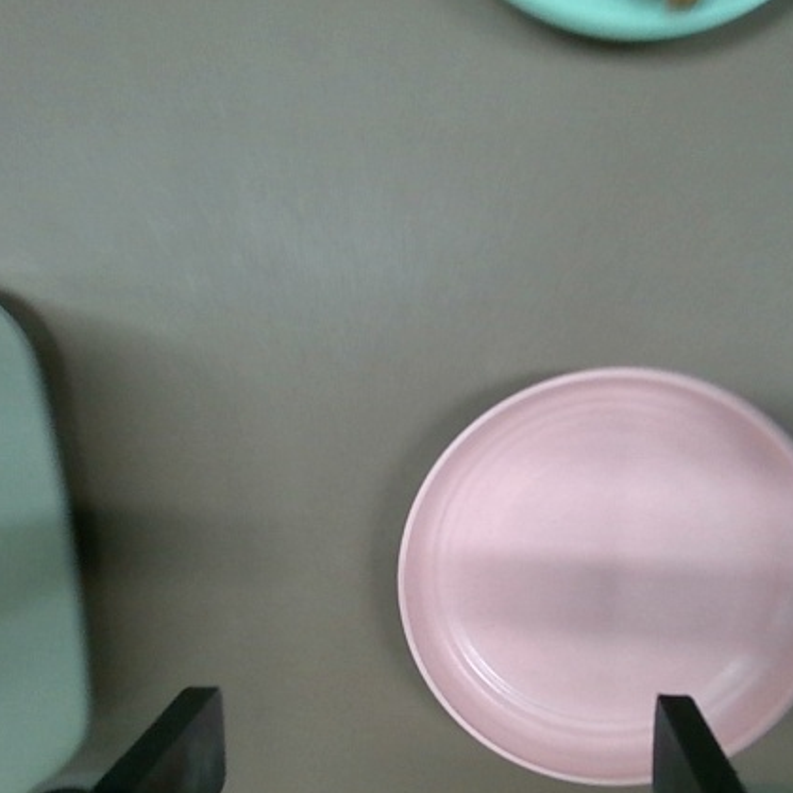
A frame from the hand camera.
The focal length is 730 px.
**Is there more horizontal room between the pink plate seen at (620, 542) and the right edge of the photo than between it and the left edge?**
no

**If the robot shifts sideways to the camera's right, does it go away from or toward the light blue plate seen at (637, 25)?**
toward

